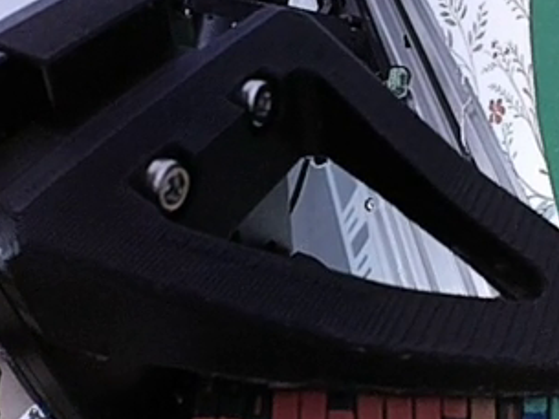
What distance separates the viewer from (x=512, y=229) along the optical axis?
80mm

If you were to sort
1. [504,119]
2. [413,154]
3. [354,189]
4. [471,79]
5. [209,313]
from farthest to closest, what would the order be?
[354,189], [471,79], [504,119], [413,154], [209,313]

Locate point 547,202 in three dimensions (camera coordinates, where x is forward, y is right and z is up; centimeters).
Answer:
(27.6, 12.6, 0.2)

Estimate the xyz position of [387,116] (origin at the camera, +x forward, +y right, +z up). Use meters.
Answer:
(0.093, 0.016, 0.014)

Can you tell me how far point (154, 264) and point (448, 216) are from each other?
41 mm

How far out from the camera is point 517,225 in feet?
0.262

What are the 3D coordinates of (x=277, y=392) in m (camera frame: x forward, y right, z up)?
(0.073, -0.001, -0.022)

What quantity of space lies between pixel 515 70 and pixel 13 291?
0.291 metres

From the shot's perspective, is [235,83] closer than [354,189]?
Yes

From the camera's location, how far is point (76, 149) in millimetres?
78

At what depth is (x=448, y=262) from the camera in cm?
34.8

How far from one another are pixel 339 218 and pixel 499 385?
16.56 inches

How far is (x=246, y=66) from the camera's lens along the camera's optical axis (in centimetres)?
9.3

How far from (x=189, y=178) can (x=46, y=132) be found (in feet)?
0.069

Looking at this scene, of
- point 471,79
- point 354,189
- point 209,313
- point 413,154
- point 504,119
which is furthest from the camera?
point 354,189

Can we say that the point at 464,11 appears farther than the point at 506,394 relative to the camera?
Yes

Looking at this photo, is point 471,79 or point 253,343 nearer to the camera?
point 253,343

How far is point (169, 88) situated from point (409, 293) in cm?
4.4

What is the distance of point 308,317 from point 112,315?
2.3 centimetres

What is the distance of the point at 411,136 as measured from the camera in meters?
0.091

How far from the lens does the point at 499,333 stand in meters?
0.066

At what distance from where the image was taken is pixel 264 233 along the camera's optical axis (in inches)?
5.33

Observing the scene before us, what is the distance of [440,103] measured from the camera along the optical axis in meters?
0.370
